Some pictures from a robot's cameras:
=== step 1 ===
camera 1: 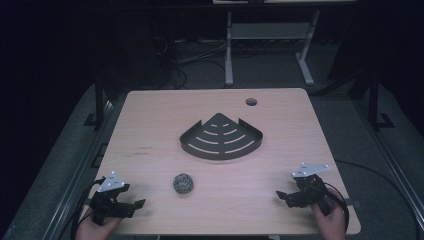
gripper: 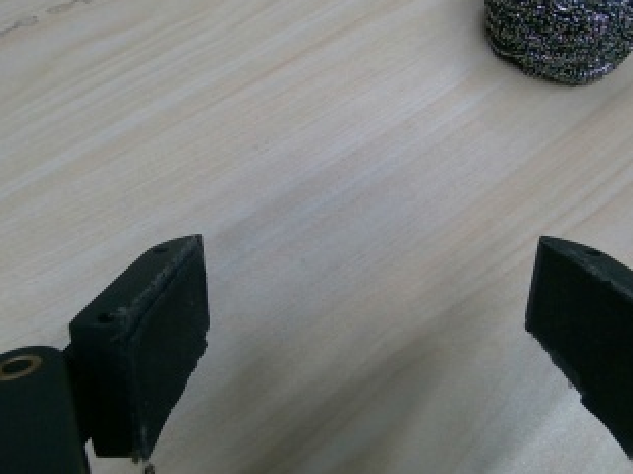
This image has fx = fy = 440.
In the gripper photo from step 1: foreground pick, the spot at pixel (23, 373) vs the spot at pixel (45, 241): spot at pixel (23, 373)
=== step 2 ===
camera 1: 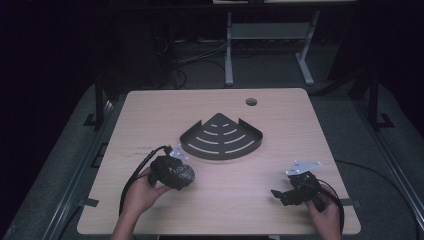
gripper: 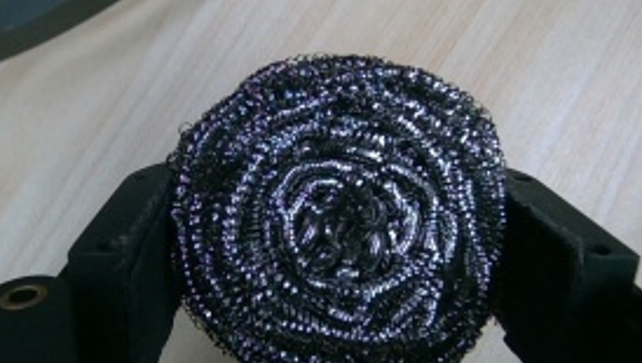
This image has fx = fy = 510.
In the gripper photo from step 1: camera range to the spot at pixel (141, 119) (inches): 6
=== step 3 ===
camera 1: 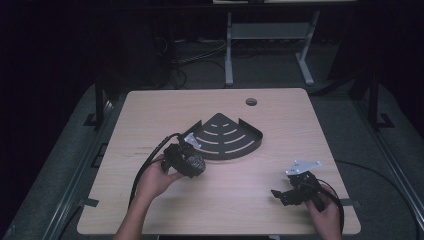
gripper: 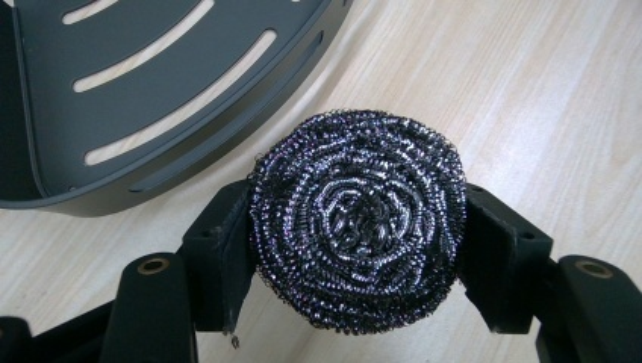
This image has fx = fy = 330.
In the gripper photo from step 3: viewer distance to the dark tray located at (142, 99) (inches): 7
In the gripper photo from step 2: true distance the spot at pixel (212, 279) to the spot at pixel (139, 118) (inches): 4
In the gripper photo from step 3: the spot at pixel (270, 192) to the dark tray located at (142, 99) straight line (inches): 5
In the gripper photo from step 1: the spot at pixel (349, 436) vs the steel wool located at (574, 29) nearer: spot at pixel (349, 436)
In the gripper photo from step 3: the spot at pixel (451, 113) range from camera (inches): 7
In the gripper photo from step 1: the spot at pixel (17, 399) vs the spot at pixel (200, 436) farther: spot at pixel (200, 436)
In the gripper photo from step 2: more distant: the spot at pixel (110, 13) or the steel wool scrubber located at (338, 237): spot at pixel (110, 13)
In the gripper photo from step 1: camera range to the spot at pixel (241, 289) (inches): 5
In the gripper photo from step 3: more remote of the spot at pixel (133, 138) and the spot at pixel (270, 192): spot at pixel (133, 138)
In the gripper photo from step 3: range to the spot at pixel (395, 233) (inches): 3
